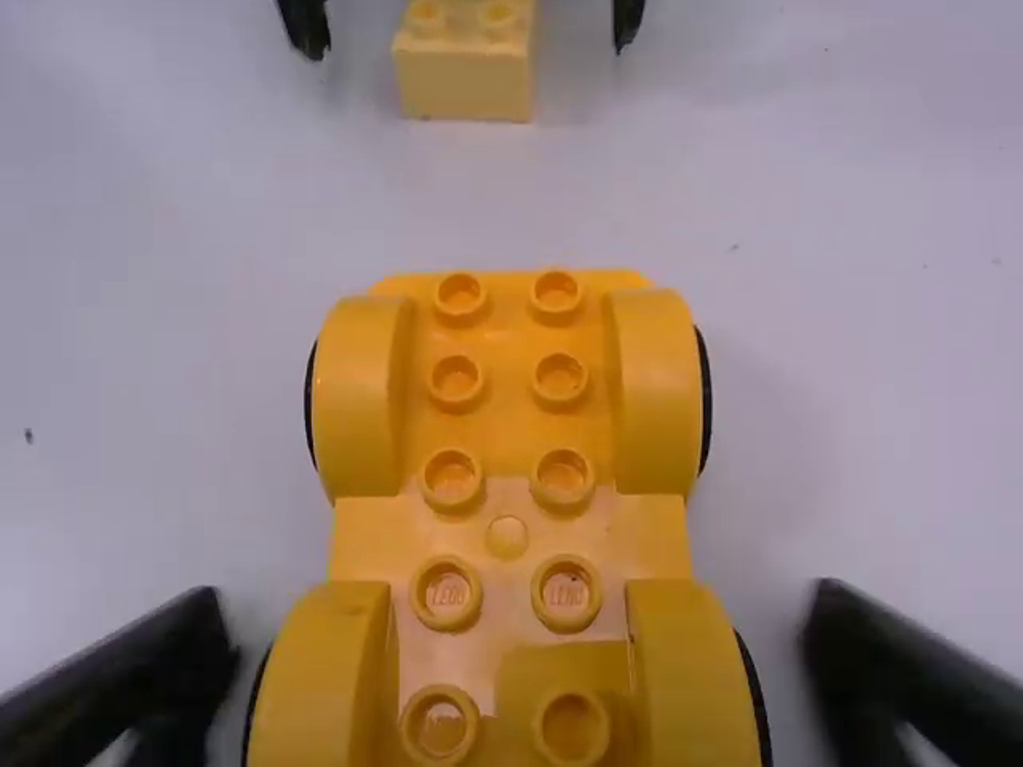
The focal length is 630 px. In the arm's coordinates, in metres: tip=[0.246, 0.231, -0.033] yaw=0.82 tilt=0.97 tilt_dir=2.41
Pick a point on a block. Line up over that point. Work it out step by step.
Block: at (459, 51)
Where the gripper would land: (517, 620)
Gap right in the image ≈ -0.011 m
Gap up in the image ≈ 0.121 m
Image right, in the arm's axes = (cos(yaw), sin(yaw)) = (cos(0.82), sin(0.82)) = (0.682, 0.731)
Image up, in the arm's axes = (-sin(yaw), cos(yaw)) = (-0.731, 0.682)
Move = gap right × image right + gap up × image up = -0.011 × (0.682, 0.731) + 0.121 × (-0.731, 0.682) = (-0.096, 0.074) m
New position = tip + move = (0.246, 0.231) + (-0.096, 0.074) = (0.150, 0.305) m
Length of the move = √((-0.096)² + 0.074²) = 0.121 m
Already lined up (within 0.02 m)? 0.121 ≥ 0.02, so no
